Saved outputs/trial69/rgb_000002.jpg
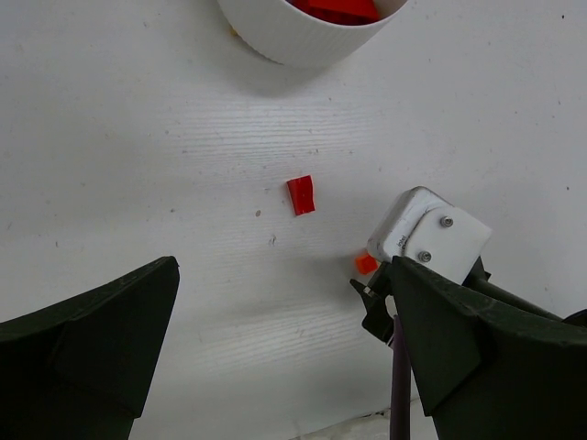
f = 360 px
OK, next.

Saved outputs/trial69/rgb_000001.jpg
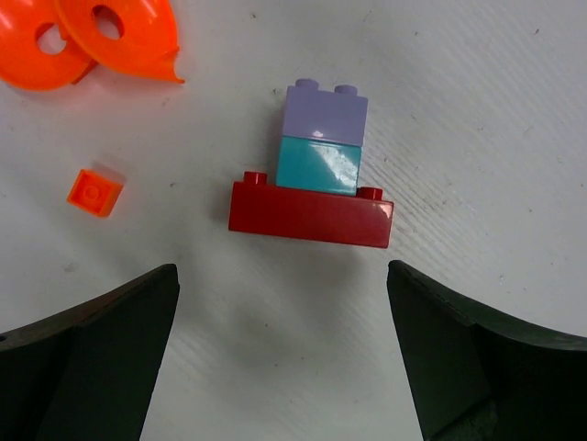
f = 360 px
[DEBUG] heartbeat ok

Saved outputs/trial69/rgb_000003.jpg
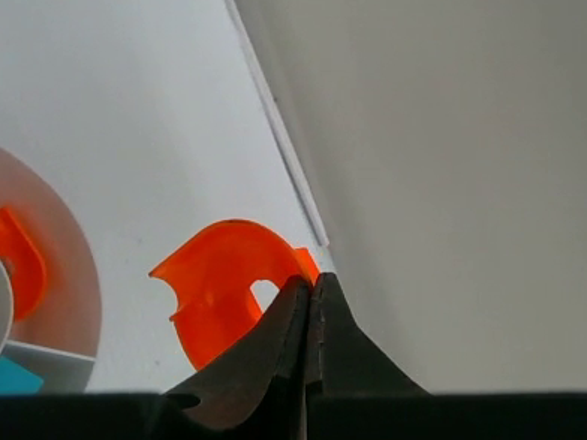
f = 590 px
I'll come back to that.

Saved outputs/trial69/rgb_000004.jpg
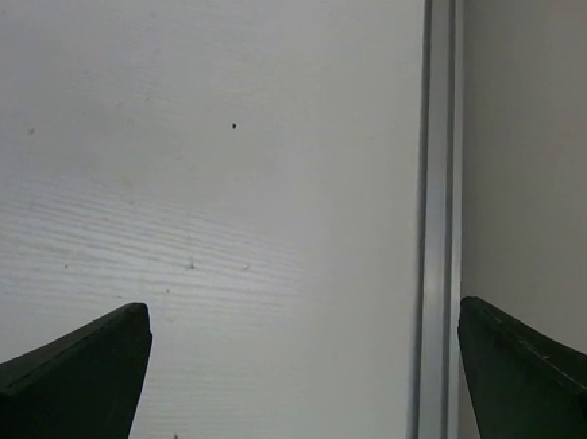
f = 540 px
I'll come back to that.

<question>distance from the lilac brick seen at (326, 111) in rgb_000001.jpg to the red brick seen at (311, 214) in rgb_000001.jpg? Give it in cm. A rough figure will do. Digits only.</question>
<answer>4</answer>
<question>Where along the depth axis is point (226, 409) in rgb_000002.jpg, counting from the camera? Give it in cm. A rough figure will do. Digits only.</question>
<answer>30</answer>
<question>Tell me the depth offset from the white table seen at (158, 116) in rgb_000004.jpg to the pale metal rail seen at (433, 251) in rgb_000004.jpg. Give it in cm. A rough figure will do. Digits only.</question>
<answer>9</answer>
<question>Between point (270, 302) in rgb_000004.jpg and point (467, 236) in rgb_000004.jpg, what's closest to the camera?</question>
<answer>point (270, 302) in rgb_000004.jpg</answer>
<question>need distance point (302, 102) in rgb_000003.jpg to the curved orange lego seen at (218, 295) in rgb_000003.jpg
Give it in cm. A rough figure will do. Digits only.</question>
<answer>36</answer>
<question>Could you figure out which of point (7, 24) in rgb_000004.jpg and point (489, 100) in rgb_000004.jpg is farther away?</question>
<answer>point (489, 100) in rgb_000004.jpg</answer>
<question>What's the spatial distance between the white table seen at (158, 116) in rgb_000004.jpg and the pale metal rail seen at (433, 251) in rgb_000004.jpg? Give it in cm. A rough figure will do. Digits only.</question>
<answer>25</answer>
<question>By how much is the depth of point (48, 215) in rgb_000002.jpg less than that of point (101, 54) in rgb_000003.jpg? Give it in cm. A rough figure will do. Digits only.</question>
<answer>13</answer>
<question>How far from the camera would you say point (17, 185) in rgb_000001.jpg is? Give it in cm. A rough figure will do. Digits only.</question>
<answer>16</answer>
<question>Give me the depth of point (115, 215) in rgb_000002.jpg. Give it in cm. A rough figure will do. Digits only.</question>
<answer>28</answer>
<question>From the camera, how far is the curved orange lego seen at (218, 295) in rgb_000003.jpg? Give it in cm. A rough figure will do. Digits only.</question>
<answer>16</answer>
